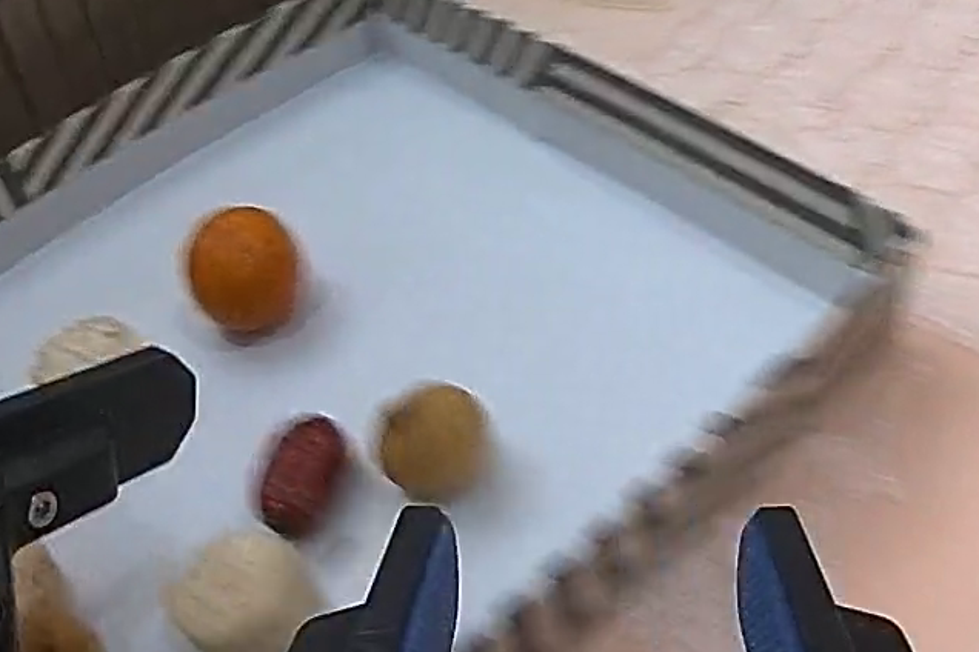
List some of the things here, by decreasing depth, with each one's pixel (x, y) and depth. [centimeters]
orange fruit: [242, 263], 23.0 cm
red date: [304, 468], 19.8 cm
brown round fruit: [433, 443], 19.4 cm

